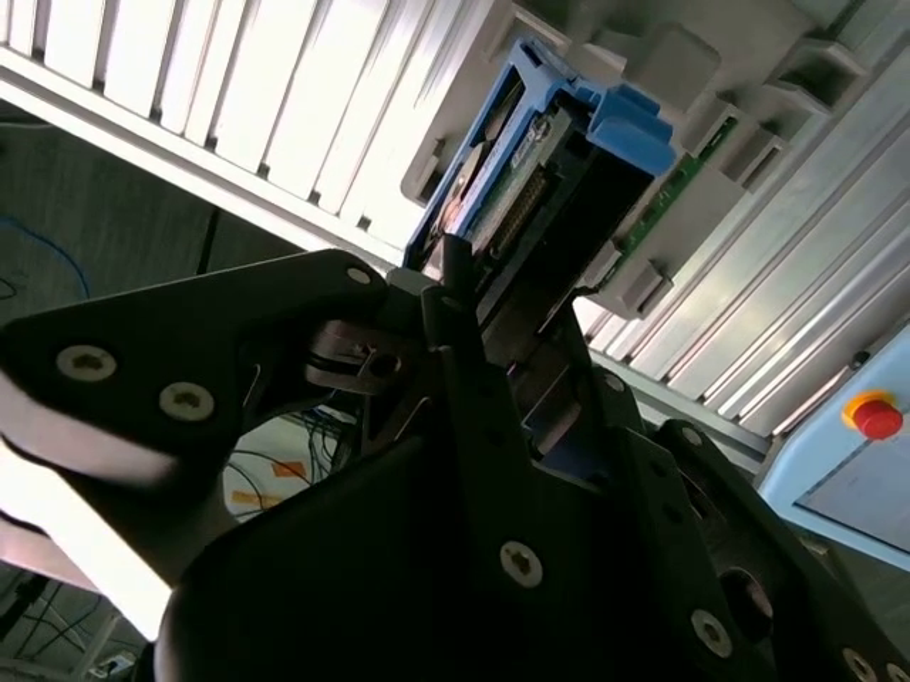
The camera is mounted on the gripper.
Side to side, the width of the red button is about 3.0 cm.
